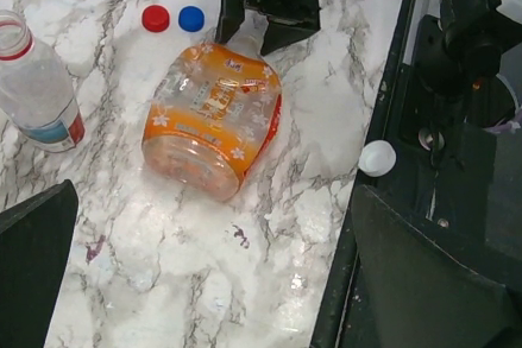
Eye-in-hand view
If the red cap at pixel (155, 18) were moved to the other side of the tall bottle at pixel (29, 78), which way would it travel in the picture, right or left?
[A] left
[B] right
[A]
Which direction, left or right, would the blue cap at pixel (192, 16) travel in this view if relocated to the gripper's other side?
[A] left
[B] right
[B]
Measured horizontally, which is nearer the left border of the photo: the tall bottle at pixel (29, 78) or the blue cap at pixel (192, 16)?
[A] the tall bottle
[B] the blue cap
[A]
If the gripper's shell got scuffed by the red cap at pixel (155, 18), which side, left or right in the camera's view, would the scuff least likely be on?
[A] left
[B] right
[B]
